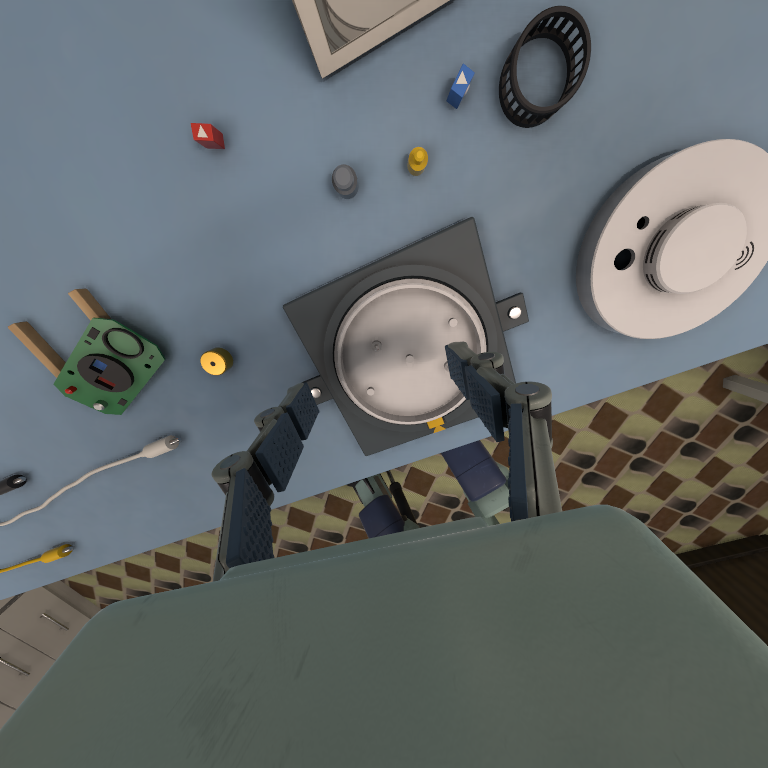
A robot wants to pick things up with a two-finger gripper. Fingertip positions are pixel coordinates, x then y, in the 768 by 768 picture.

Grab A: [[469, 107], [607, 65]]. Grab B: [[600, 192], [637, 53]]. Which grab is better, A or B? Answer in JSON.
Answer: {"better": "A", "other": "misses"}

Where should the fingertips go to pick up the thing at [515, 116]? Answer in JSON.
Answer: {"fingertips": [[501, 26], [568, 125]]}

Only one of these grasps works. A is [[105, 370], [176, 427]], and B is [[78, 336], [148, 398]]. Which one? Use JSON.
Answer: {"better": "B", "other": "finger_hits_object"}

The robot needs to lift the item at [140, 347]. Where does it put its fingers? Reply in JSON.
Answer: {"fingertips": [[73, 338], [153, 397]]}

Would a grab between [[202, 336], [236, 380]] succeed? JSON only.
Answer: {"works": true}

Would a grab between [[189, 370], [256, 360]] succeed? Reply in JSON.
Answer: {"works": true}

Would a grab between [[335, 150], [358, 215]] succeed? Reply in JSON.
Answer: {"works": true}

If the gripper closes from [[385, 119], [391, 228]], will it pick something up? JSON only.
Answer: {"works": false, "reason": "misses"}

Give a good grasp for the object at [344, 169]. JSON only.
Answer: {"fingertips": [[322, 200], [372, 168]]}

